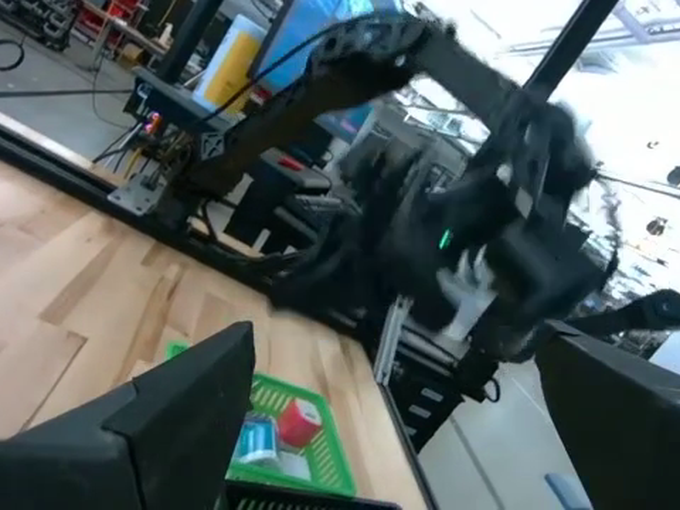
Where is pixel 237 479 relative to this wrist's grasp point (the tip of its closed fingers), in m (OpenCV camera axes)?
(-0.077, 0.118, 0.173)

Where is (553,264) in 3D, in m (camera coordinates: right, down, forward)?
(0.149, 0.006, 0.314)

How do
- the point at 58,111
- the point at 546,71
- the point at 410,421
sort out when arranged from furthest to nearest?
the point at 58,111, the point at 410,421, the point at 546,71

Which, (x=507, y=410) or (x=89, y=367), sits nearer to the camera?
(x=89, y=367)

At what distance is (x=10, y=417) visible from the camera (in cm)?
29.6

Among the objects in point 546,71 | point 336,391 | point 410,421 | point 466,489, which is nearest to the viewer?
point 336,391

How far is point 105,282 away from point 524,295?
41.6 centimetres

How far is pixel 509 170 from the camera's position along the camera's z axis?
0.325m

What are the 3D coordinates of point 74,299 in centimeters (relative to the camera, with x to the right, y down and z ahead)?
(-25.0, 4.2, 43.8)

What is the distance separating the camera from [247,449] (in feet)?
1.083

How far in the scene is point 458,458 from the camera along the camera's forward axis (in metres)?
2.437

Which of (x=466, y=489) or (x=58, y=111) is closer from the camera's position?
(x=466, y=489)

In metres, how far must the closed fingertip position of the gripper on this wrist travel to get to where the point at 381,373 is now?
0.596

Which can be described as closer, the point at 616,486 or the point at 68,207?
the point at 616,486

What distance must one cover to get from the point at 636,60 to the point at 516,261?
4472mm

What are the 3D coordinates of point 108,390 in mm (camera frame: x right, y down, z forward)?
(-181, 106, 362)

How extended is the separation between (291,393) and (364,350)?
1.150 ft

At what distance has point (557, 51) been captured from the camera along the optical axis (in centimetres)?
66.0

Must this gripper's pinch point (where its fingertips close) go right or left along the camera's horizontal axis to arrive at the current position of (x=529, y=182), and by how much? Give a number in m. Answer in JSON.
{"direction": "right", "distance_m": 0.119}

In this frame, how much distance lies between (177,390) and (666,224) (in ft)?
16.740

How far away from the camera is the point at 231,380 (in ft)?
0.295

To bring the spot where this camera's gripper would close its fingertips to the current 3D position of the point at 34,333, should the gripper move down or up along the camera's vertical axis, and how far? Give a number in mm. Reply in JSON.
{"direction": "down", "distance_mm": 43}

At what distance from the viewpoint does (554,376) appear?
0.095 metres

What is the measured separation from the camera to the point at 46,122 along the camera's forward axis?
3172mm

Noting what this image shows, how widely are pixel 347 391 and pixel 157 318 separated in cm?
25.1

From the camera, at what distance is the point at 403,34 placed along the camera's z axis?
0.441 meters
